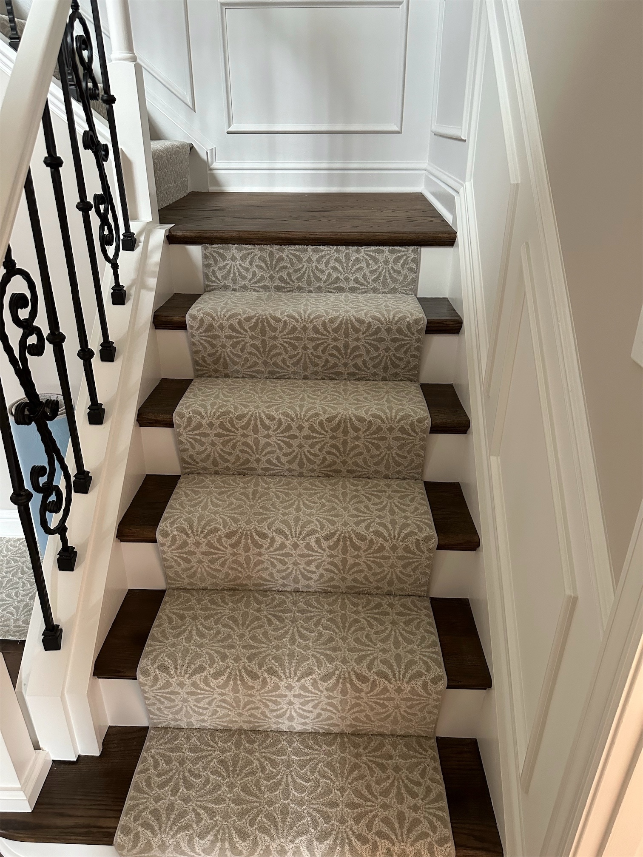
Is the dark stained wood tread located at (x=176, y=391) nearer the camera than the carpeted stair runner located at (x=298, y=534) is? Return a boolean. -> false
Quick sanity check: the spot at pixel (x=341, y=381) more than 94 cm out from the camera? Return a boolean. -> true
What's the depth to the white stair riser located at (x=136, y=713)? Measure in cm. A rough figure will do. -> roughly 181 cm
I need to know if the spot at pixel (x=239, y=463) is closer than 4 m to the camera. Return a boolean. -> true
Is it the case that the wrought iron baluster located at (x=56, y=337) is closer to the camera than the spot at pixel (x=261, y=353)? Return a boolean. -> true
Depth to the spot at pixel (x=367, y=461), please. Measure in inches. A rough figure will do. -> roughly 81 in
